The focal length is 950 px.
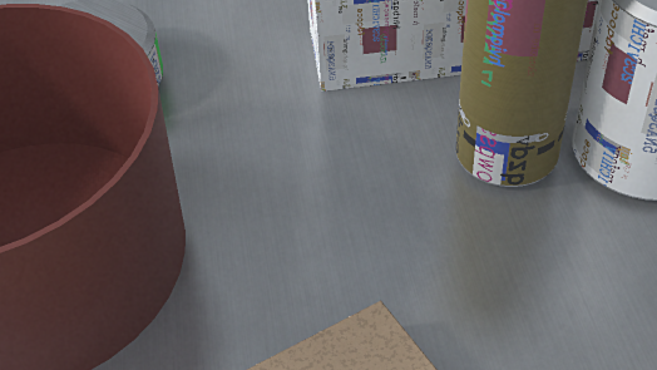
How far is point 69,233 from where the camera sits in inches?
14.38

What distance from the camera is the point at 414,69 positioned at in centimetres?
54.8

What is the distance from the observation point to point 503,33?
0.422 meters

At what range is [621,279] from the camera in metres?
0.450

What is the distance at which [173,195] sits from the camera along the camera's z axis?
0.441m

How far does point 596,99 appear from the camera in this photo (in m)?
0.462

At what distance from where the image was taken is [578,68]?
1.824 feet

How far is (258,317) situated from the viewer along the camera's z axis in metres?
0.442
